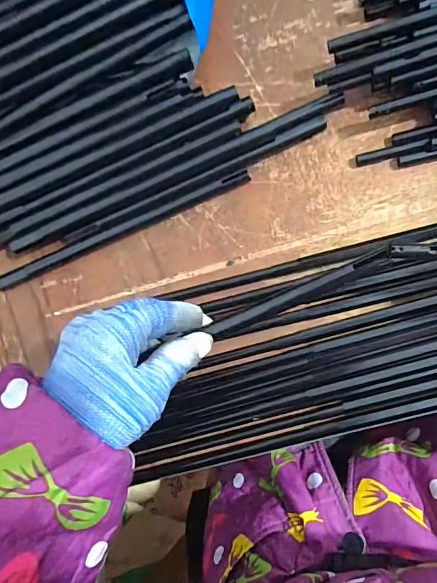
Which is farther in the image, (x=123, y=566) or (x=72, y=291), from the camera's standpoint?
(x=123, y=566)

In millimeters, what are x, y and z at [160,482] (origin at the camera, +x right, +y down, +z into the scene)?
(-90, 300, 645)

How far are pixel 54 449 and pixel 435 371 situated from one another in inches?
10.58

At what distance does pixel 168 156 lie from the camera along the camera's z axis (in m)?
0.376

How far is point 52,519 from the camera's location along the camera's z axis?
0.721 ft

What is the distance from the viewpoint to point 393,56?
325 millimetres

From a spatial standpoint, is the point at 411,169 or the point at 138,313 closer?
the point at 138,313

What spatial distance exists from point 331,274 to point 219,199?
112 mm

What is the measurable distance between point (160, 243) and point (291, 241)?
0.109 meters

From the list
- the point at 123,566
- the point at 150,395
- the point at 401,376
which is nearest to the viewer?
the point at 150,395

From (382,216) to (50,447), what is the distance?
285 millimetres

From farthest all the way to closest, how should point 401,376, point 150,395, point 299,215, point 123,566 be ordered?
point 123,566 → point 299,215 → point 401,376 → point 150,395

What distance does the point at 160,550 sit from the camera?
565 mm

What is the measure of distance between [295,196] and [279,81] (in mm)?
96

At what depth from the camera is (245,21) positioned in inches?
15.44

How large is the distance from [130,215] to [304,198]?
0.474 ft

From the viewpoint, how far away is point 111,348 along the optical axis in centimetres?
23.3

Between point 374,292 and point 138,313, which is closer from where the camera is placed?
point 138,313

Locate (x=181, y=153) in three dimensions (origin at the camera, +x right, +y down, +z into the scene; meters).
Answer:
(-0.027, -0.107, 0.374)

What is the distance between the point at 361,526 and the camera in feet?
1.095

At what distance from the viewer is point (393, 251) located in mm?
336

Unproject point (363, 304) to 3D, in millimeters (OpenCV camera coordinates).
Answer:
(117, 11, 335)

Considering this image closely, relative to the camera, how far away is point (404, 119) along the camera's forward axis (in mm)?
349
